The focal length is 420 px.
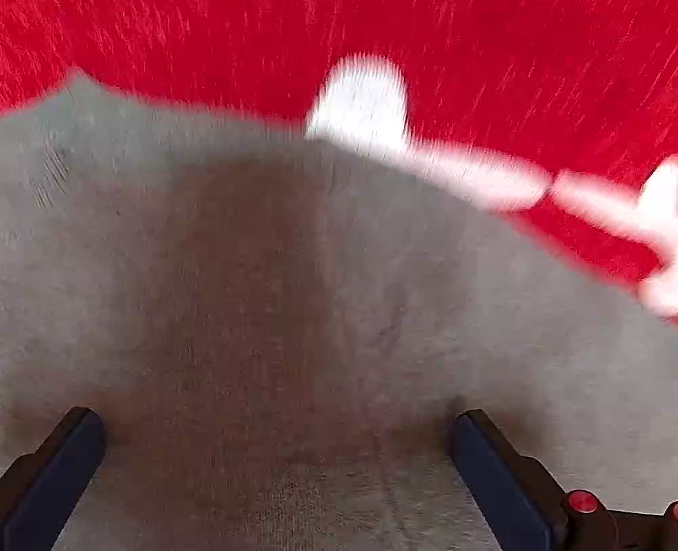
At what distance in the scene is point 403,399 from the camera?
4.48 inches

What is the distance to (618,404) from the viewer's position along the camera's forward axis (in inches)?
4.76

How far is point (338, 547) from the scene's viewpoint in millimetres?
93

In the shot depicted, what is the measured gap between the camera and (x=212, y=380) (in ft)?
0.349

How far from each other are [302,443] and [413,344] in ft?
0.140

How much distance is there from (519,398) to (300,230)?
0.086 m

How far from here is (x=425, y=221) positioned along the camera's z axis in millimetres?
141

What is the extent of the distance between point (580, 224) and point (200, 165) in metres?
0.148

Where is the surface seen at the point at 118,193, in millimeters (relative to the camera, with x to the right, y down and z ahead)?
(-70, -27, 119)

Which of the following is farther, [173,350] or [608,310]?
[608,310]

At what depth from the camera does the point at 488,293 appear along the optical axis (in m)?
0.132

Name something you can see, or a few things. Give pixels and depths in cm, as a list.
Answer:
- small grey knit sweater [258,343]: 11.3 cm

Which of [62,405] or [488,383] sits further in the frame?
[488,383]

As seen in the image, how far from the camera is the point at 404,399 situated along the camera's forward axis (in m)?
0.114

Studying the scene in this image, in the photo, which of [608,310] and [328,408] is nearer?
[328,408]

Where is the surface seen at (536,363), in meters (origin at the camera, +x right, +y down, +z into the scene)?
(0.065, 0.027, 0.123)

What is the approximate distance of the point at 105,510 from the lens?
0.087 metres

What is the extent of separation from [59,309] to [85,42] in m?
0.116
